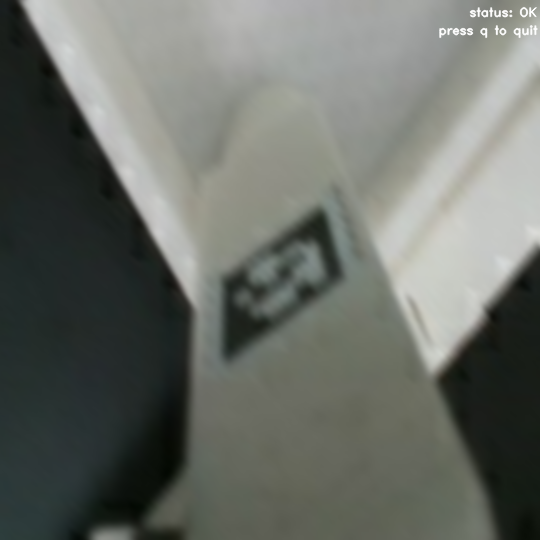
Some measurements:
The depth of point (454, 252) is 162 millimetres.
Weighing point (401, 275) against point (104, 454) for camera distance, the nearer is point (401, 275).
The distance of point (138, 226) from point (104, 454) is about 47 millimetres.
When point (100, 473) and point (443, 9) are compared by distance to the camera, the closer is point (443, 9).
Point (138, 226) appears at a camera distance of 187 millimetres.
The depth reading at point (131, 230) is 187 millimetres.
